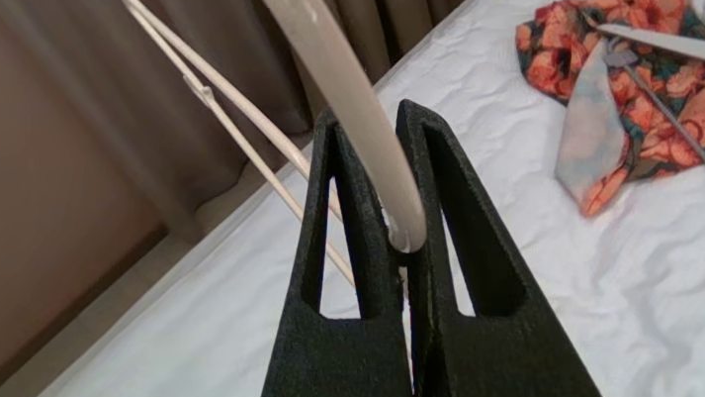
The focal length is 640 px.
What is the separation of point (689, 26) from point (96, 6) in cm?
130.2

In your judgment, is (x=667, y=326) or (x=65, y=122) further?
(x=65, y=122)

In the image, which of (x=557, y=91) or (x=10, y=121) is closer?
(x=557, y=91)

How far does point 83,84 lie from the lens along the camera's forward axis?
61.21 inches

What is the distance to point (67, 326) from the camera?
185.6cm

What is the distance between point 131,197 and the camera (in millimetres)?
1859

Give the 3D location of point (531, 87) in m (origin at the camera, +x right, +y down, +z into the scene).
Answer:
(0.274, -0.172, 0.972)

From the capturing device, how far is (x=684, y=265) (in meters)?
0.74

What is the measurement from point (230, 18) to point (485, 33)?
912 mm

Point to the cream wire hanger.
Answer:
(294, 4)

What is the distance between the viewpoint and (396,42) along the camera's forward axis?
1.84 m

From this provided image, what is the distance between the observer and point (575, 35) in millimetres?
944

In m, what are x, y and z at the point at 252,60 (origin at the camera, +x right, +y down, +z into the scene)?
(-0.297, -0.407, 1.838)

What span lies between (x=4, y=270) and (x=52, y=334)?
0.28 m

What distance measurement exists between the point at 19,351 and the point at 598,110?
5.499 feet

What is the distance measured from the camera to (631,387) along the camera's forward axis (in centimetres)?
68.5

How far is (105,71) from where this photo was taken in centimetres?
163.7

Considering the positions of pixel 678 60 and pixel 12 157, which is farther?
pixel 12 157
